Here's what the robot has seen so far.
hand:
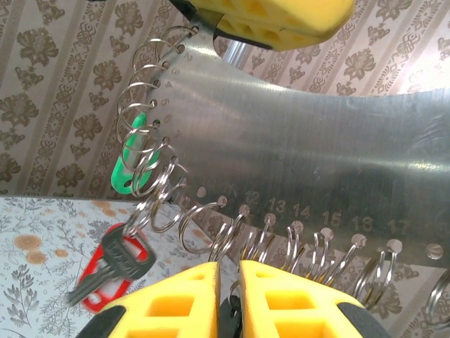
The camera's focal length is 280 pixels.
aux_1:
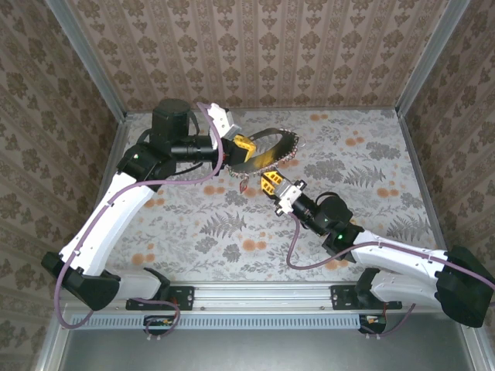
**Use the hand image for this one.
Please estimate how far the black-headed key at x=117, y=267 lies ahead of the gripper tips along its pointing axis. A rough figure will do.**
17mm or so.

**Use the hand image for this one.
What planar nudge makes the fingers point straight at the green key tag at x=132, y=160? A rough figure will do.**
Move the gripper 46mm to the left and 20mm up.

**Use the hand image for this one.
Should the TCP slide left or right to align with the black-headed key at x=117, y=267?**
I'd say left.

